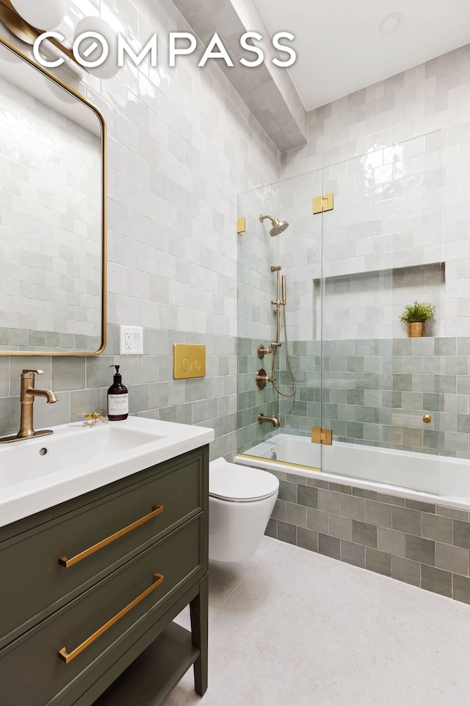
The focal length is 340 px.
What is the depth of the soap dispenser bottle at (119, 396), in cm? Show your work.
Edges: (117, 365), (117, 420)
Real size ≈ 20.7 cm
Size in the image = 420 − 365 = 55 px
Distance from the camera = focal length × real size ÷ size in the image = 340 × 20.7 ÷ 55 = 128.0 cm
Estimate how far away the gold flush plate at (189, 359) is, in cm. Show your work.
Edges: (189, 344), (189, 379)
Real size ≈ 18.2 cm
Size in the image = 379 − 344 = 35 px
Distance from the camera = focal length × real size ÷ size in the image = 340 × 18.2 ÷ 35 = 176.8 cm
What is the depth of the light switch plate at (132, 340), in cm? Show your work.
Edges: (131, 325), (131, 355)
Real size ≈ 12.4 cm
Size in the image = 355 − 325 = 30 px
Distance from the camera = focal length × real size ÷ size in the image = 340 × 12.4 ÷ 30 = 140.5 cm
